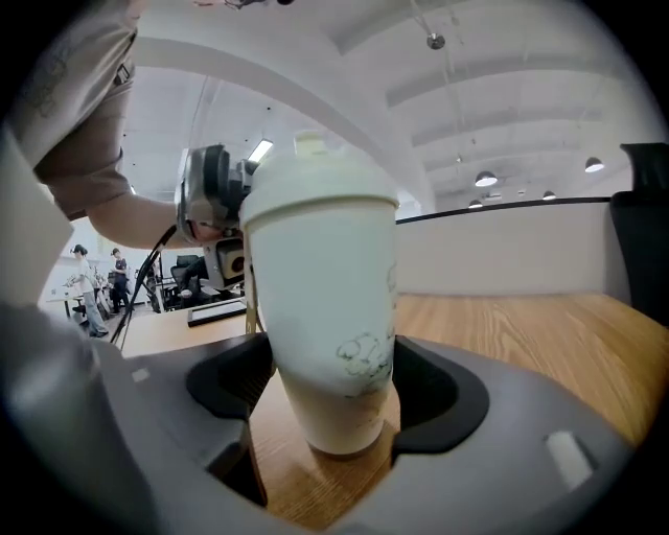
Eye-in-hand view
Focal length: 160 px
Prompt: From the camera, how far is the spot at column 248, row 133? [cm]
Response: 258 cm.

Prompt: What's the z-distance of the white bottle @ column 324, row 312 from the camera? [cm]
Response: 5 cm.

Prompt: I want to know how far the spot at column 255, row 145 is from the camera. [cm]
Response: 305 cm.

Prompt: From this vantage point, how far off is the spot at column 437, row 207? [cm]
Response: 624 cm.

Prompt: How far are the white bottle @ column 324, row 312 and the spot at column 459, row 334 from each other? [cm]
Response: 29 cm.

